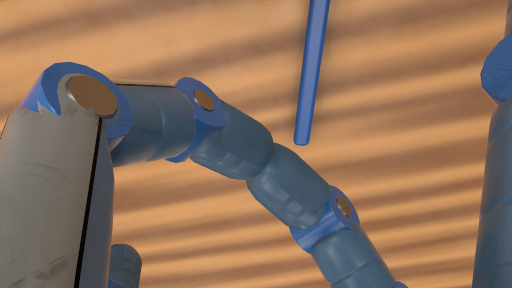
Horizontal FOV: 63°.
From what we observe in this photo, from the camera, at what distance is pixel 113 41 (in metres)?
0.291

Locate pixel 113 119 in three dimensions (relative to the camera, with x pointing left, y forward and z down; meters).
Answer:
(0.026, 0.075, -0.004)

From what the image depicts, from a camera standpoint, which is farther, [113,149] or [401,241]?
[401,241]

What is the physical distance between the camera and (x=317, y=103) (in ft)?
1.055

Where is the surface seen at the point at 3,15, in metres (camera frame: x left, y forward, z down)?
(0.171, 0.281, -0.087)

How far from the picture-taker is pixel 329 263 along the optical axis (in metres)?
0.120

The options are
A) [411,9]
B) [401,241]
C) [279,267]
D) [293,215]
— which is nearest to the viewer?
[293,215]

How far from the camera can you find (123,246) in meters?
0.174

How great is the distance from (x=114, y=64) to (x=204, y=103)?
0.224 meters

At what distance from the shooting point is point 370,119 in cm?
33.0

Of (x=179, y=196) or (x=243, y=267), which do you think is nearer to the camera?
(x=179, y=196)

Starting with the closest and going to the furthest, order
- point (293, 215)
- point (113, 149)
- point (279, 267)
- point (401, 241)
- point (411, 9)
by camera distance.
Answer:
point (113, 149) → point (293, 215) → point (411, 9) → point (401, 241) → point (279, 267)

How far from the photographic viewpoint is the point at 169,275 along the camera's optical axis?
1.512 ft

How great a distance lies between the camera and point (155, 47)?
0.965 ft

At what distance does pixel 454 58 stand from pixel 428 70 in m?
0.019

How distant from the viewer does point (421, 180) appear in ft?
1.214

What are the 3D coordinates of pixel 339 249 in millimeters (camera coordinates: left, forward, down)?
(-24, 119, 30)

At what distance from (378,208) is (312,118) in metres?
0.130

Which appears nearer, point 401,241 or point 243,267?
point 401,241

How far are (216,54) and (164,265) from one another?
10.16 inches

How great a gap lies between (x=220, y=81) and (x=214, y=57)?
2.0 centimetres

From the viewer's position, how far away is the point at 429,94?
1.036 ft
